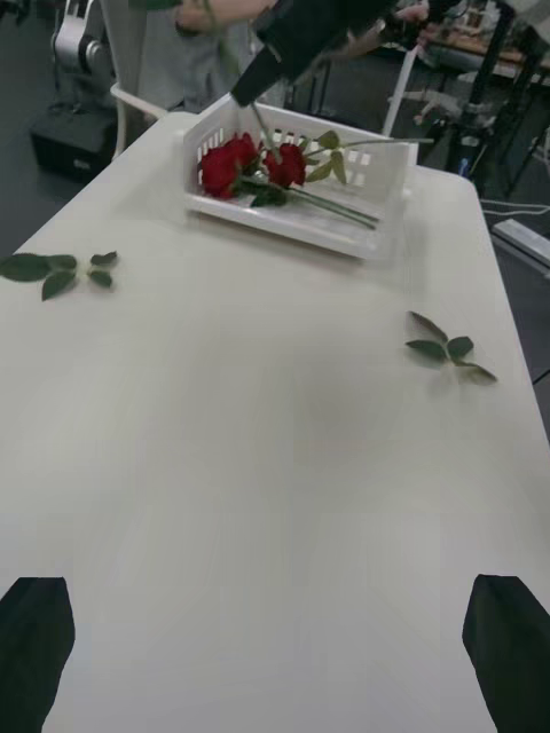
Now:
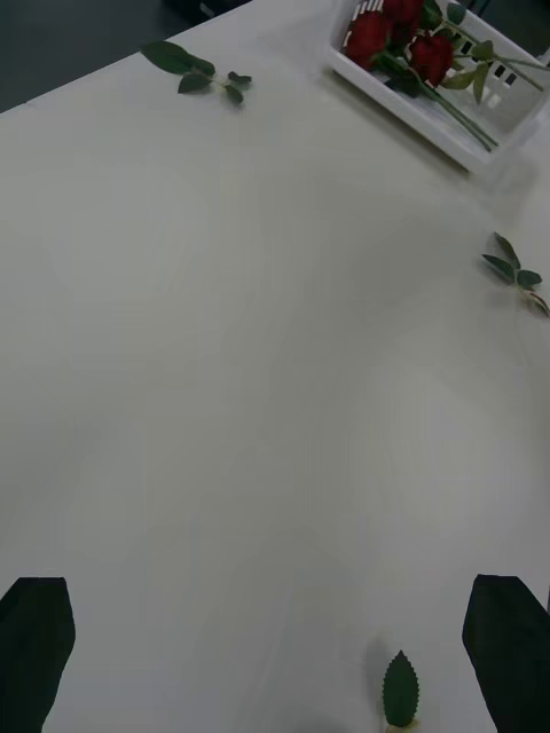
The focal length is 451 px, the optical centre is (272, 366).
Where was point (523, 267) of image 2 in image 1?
[450, 337]
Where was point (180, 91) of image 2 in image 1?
[44, 297]
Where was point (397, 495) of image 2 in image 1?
[415, 704]
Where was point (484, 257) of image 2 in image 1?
[408, 345]
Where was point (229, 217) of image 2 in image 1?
[128, 422]
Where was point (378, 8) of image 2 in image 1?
[220, 143]
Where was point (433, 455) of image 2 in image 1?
[438, 622]
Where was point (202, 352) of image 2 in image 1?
[134, 617]
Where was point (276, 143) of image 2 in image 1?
[159, 312]
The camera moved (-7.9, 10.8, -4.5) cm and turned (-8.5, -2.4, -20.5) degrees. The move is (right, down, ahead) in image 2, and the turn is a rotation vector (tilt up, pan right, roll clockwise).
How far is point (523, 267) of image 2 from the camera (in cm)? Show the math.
Same point in image 1: (450, 337)
Lens distortion: small
Without the rotation = (450, 337) rotated by (8.5, 2.4, 20.5) degrees = (485, 339)
Disparity in y = 339 - 267 = 72 px
Pixels from centre = 339 - 366 = -27 px
Depth = (focal length * move down - pixels from centre * move ahead) / disparity = (451 * 10.8 - (-27) * (-4.5)) / 72 = (4870.8 - 121.5) / 72 = 4749.3 / 72 = 66.0 cm
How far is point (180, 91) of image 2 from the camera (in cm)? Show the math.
Same point in image 1: (44, 297)
Lens distortion: small
Without the rotation = (44, 297) rotated by (8.5, 2.4, 20.5) degrees = (108, 154)
Disparity in x = 108 - 180 = -72 px
Pixels from centre = 108 - 272 = -164 px
Depth = (focal length * move right - pixels from centre * move ahead) / disparity = (451 * (-7.9) - (-164) * (-4.5)) / (-72) = (-3562.9 - 738) / (-72) = -4300.9 / (-72) = 59.7 cm
